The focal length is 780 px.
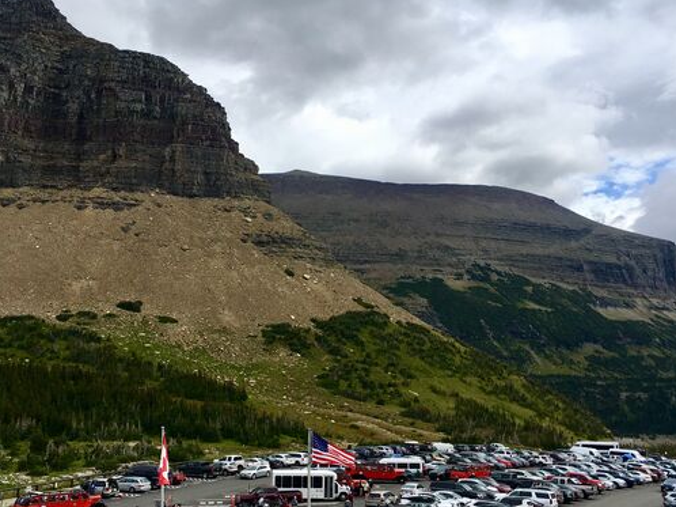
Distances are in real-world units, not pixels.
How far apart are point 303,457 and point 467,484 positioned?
74.3 feet

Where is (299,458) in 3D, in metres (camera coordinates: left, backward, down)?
(3.76, -74.75, 19.96)

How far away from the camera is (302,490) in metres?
53.5

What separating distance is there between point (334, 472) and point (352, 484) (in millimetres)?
2181

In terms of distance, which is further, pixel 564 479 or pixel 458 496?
pixel 564 479

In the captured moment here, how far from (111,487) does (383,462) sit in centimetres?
2312

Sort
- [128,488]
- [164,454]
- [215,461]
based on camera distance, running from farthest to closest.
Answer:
[215,461], [128,488], [164,454]

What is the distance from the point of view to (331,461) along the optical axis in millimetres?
31719

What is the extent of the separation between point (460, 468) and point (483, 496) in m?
15.9

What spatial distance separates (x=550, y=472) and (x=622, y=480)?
7.92m

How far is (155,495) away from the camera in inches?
2370

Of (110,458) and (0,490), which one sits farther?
(110,458)

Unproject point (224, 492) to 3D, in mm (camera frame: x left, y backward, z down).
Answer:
(8880, -60175, 18768)

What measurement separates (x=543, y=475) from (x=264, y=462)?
82.7ft

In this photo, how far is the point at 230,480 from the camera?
68.8 metres

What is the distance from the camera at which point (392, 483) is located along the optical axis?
217 feet

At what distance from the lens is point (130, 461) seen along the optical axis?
248 ft

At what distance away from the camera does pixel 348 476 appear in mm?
59895

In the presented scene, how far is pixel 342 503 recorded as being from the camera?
178 ft

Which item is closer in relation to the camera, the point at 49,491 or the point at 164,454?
the point at 164,454

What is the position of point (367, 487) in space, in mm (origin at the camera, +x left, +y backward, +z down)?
(-2225, -58941, 17902)

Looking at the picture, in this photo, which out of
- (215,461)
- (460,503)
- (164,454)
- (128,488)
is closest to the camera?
(164,454)

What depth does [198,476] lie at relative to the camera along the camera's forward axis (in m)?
71.0
